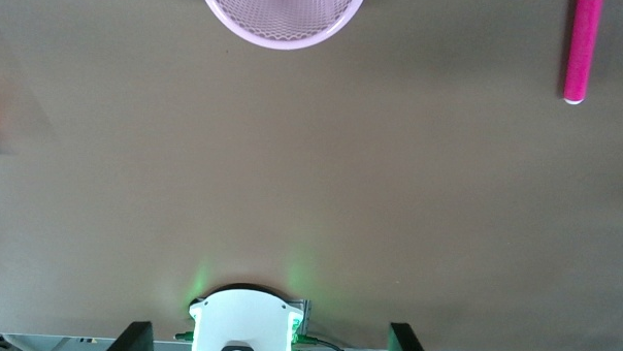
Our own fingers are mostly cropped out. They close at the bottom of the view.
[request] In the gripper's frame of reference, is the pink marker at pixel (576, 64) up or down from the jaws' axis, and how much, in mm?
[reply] up: 156 mm
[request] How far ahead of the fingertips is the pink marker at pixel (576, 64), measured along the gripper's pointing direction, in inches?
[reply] around 6.8 in
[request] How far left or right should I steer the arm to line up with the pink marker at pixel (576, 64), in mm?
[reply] right: 238 mm
